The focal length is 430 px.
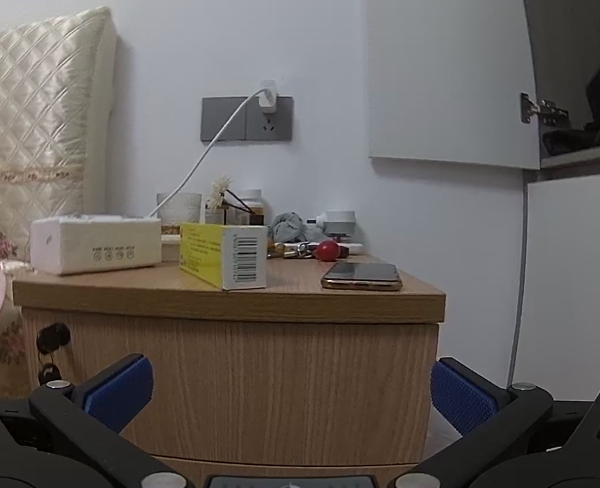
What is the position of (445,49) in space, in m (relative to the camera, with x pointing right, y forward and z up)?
(0.284, 0.748, 0.379)

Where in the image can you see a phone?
(361,276)

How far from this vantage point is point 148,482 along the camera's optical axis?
5.6 cm

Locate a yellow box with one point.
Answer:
(226, 257)

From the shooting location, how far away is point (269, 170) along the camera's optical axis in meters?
0.792

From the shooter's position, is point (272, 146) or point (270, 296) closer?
point (270, 296)

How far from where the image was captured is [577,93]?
739 millimetres

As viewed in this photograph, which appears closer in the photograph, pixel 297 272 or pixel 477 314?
pixel 297 272

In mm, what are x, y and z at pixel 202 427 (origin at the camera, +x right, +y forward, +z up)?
(-89, 363, -168)

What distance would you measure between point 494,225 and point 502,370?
304 mm

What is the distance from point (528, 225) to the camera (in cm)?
77.5

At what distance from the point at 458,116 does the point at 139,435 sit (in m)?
0.736

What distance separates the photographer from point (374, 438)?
36.4cm

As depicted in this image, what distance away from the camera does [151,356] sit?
0.359 meters

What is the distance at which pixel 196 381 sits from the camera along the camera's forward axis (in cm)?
36.1

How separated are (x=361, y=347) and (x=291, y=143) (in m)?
0.516

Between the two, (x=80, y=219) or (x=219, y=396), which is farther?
(x=80, y=219)

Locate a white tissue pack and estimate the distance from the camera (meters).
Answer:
(97, 252), 0.416 meters

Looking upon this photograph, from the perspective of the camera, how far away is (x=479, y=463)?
0.199 ft

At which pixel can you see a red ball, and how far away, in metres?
[328, 249], 0.594 metres

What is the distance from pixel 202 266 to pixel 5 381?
0.307 m

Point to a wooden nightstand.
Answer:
(238,377)
